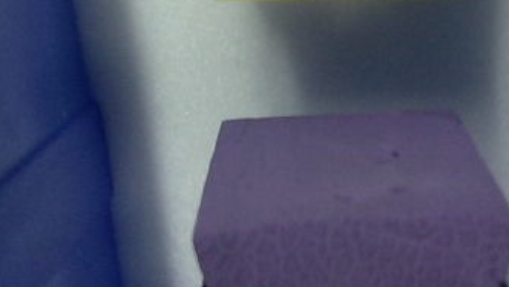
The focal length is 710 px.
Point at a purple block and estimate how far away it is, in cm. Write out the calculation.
Position in the image: (354, 234)
Edges: (201, 265), (506, 265)
Size in pixels = 506 - 201 = 305 px
Actual size ≈ 5.6 cm
Distance = focal length · actual size / size in pixels = 710 · 5.6 / 305 = 13.0 cm
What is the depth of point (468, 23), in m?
0.226
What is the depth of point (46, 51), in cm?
20.6
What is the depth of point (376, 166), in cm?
14.3
